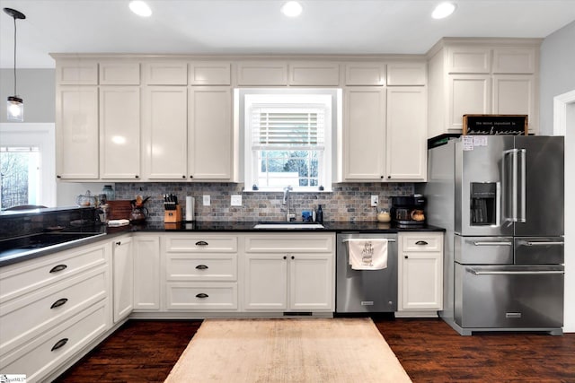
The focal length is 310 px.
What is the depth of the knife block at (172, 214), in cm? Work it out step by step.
Edges: (176, 204), (176, 223)
True size ≈ 20.2 cm
Apparent size = 223 - 204 = 19 px
Depth = focal length · true size / apparent size = 310 · 20.2 / 19 = 329.6 cm
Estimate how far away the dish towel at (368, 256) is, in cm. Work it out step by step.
Edges: (348, 254), (387, 254)
True size ≈ 37.1 cm
Apparent size = 387 - 348 = 39 px
Depth = focal length · true size / apparent size = 310 · 37.1 / 39 = 294.9 cm
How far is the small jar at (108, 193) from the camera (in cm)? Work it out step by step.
Edges: (108, 184), (108, 200)
True size ≈ 18.8 cm
Apparent size = 200 - 184 = 16 px
Depth = focal length · true size / apparent size = 310 · 18.8 / 16 = 364.2 cm
